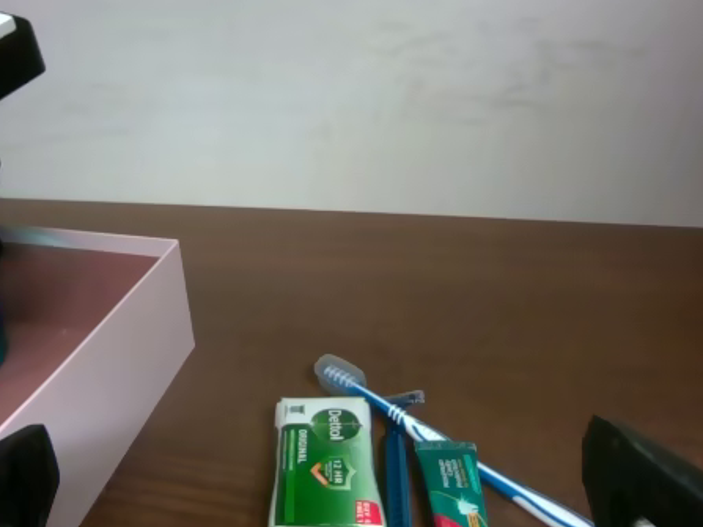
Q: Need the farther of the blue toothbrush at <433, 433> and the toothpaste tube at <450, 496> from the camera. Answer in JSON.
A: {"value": "blue toothbrush"}
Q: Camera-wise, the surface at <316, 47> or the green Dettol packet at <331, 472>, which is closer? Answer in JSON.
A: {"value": "green Dettol packet at <331, 472>"}
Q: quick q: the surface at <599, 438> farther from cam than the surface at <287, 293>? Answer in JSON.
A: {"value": false}
